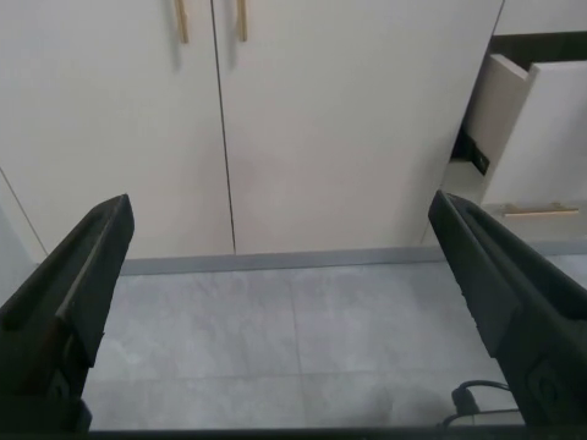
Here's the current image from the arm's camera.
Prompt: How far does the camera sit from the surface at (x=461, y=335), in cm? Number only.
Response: 86.8

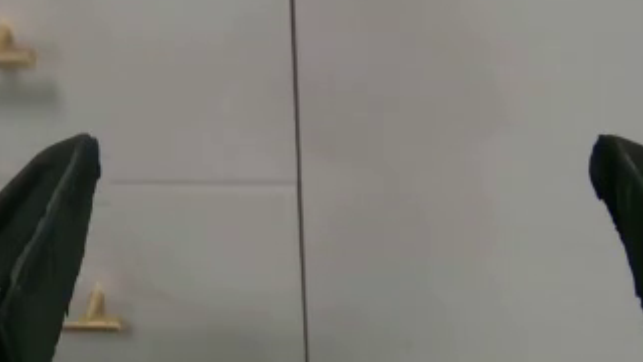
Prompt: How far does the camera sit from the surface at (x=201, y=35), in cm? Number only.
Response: 30.7

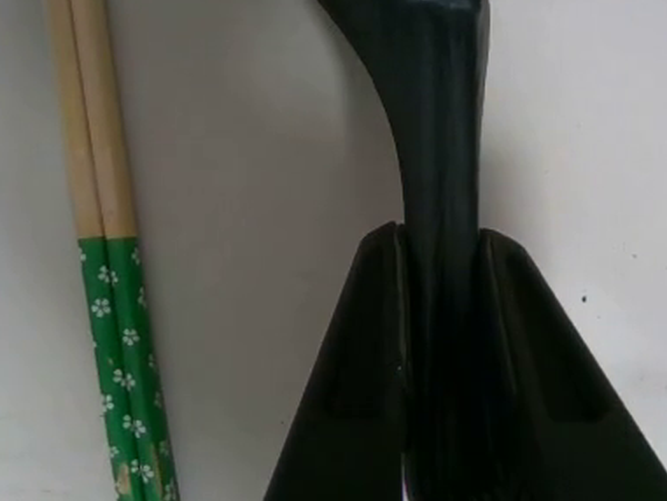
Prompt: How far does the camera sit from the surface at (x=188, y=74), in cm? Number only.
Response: 15.6

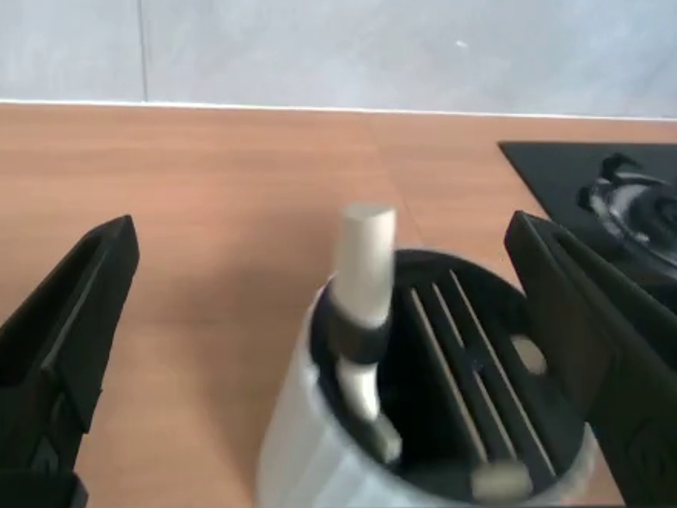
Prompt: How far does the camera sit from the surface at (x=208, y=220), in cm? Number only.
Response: 52.8

